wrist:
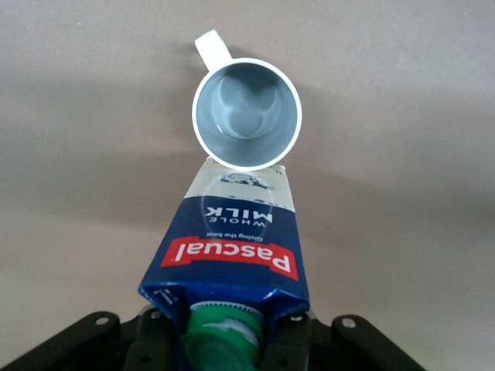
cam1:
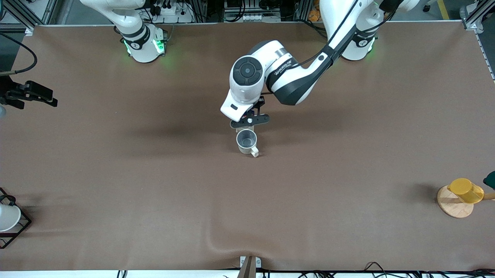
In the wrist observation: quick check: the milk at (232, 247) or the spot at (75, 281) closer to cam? The milk at (232, 247).
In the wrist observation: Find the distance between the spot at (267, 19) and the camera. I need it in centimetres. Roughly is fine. 28 centimetres.
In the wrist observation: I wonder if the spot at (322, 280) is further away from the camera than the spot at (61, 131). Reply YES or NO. YES.
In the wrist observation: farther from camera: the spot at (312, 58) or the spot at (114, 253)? The spot at (114, 253).
